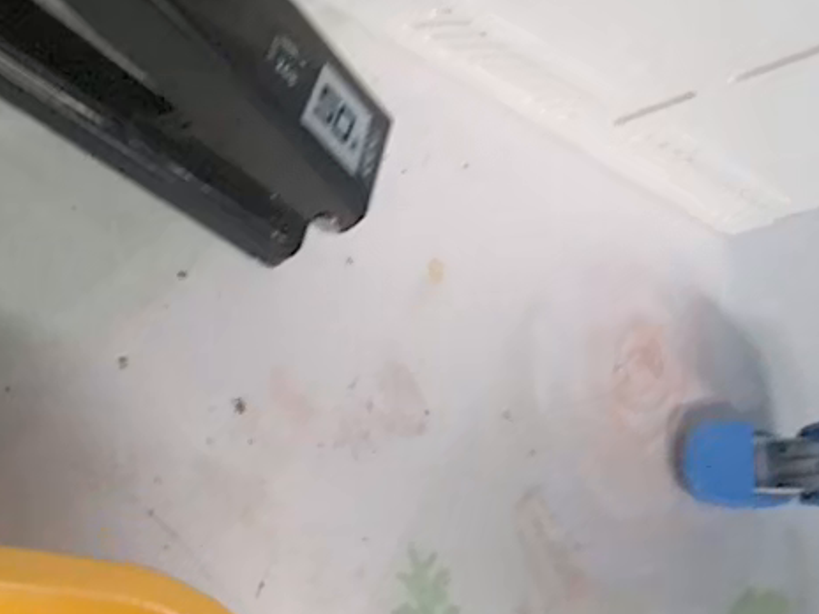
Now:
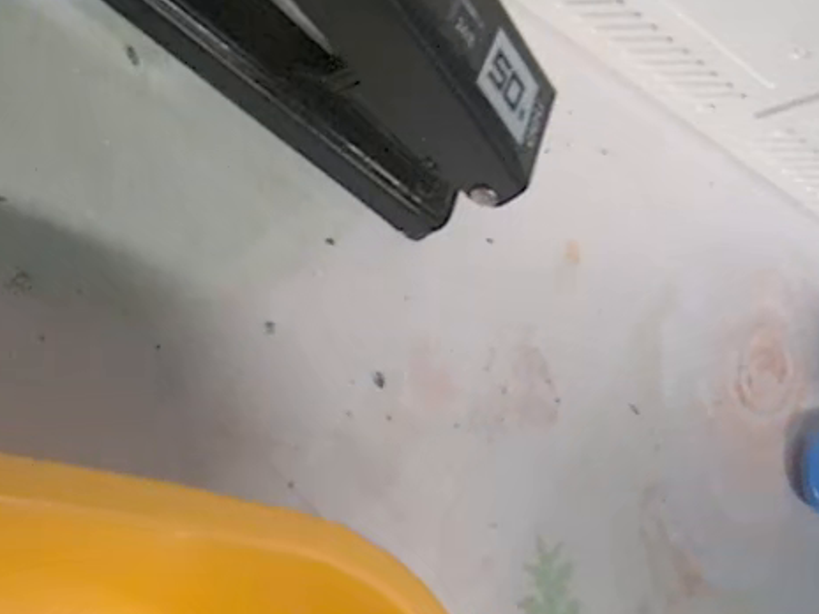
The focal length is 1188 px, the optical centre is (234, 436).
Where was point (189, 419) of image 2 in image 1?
[42, 457]
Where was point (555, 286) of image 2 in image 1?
[419, 301]
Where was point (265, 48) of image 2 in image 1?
[101, 93]
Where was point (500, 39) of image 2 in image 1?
[326, 75]
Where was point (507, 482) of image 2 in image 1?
[377, 496]
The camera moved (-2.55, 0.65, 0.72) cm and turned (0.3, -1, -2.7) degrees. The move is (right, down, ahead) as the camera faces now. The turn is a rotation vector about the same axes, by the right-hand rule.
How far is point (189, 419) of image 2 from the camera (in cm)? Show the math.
Same point in image 1: (42, 457)
Lens distortion: small
With the camera's turn undone = (42, 457) rotated by (-0.3, 1, 2.7) degrees = (62, 455)
Parallax in x = 62 - 189 = -127 px
Pixels from centre = 62 - 234 = -172 px
Depth = (focal length × move right - pixels from centre × move ahead) / parallax = (1188 × (-2.55) - (-172) × 0.72) / (-127) = (-3029.4 - (-123.84)) / (-127) = -2905.56 / (-127) = 22.9 cm
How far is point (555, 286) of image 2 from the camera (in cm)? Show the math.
Same point in image 1: (419, 301)
Lens distortion: small, but non-square pixels can throw off triangulation
Depth by eye ≈ 29.4 cm
